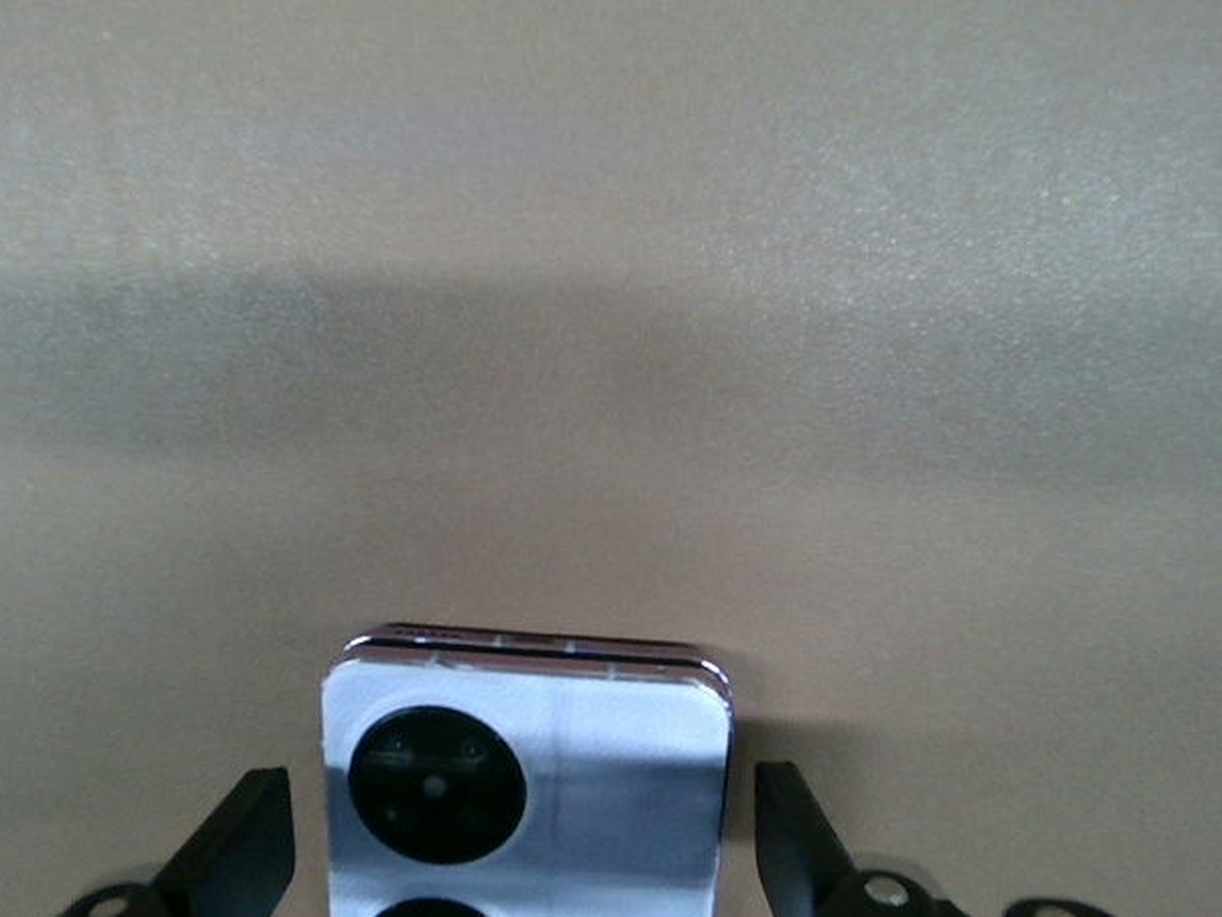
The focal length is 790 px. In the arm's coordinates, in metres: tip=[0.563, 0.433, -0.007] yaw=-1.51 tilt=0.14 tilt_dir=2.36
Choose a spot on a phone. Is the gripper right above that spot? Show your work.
Phone: at (527, 804)
Where the gripper would land: (524, 777)
Error right in the image: about 0.004 m
Error up in the image: about 0.007 m, ignoring height (the point only appears below the landing spot because of the viewpoint)
Image right, in the arm's axes = (cos(yaw), sin(yaw)) = (cos(-1.51), sin(-1.51)) = (0.061, -0.998)
Image up, in the arm's axes = (-sin(yaw), cos(yaw)) = (0.998, 0.061)
Move = error right * image right + error up * image up = 0.004 * (0.061, -0.998) + 0.007 * (0.998, 0.061) = (0.007, -0.004) m
Target = tip + move = (0.563, 0.433) + (0.007, -0.004) = (0.570, 0.429) m
Length of the move = sqrt(0.007^2 + (-0.004)^2) = 0.008 m
Lined up (within 0.02 m)? 0.008 < 0.02, so yes
